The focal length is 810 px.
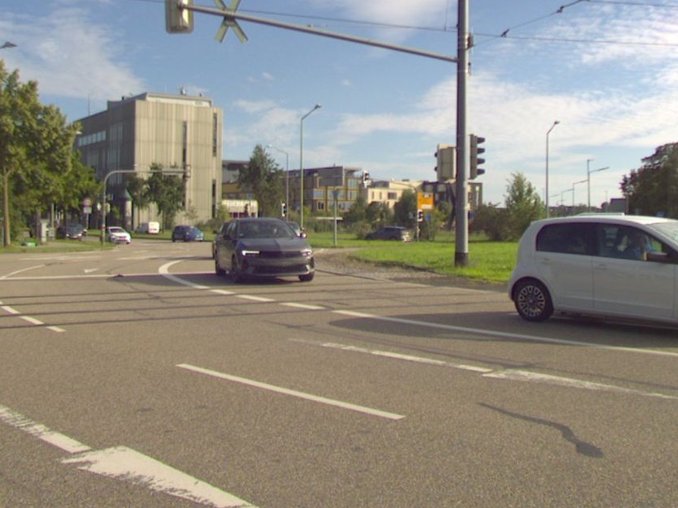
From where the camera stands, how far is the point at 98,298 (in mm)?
15474

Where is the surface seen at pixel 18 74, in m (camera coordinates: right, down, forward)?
(-17.84, -9.66, 43.39)

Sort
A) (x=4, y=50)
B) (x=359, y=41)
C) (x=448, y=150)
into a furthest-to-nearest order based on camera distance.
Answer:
(x=4, y=50) → (x=448, y=150) → (x=359, y=41)

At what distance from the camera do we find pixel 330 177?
5041 cm

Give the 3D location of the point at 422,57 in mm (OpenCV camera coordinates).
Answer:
(2071, -4815, 20272)

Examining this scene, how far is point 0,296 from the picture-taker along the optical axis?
15745mm

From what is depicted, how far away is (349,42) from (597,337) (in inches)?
454

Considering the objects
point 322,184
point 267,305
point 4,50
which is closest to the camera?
point 267,305

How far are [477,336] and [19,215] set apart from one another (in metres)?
62.8

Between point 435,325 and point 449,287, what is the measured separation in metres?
6.44

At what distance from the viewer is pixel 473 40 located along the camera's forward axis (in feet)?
68.2

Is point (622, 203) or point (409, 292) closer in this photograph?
point (409, 292)

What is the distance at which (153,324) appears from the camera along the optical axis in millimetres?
11192

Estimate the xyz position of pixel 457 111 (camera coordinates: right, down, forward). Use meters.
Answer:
(3.04, -3.57, 20.84)

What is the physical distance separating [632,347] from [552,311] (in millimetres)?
1915

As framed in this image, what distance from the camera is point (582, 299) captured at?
10856mm

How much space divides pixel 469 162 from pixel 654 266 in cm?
1115

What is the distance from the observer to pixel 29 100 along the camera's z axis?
140ft

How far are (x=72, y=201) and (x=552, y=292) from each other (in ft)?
210

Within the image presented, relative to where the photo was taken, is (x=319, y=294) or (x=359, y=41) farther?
(x=359, y=41)

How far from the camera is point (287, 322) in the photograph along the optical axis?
11.4 m

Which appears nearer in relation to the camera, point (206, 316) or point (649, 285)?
point (649, 285)

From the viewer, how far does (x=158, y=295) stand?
16.1 metres
